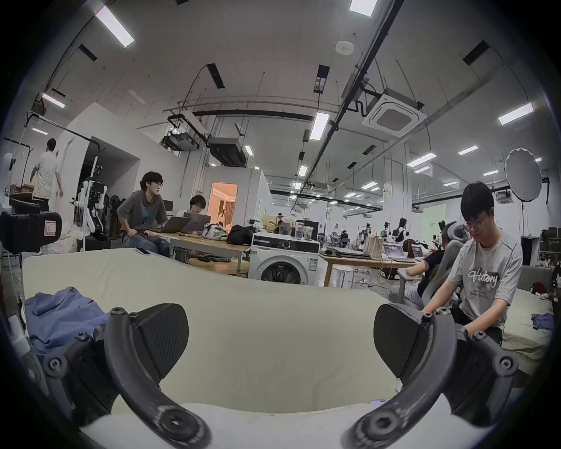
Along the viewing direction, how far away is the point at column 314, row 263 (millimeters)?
It's 1391 mm away.
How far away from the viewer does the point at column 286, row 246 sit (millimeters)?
1389 mm from the camera.
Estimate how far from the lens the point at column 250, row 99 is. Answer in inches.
Estimated at 177.6 in.
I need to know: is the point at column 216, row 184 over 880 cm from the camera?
no
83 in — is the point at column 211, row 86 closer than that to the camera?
no
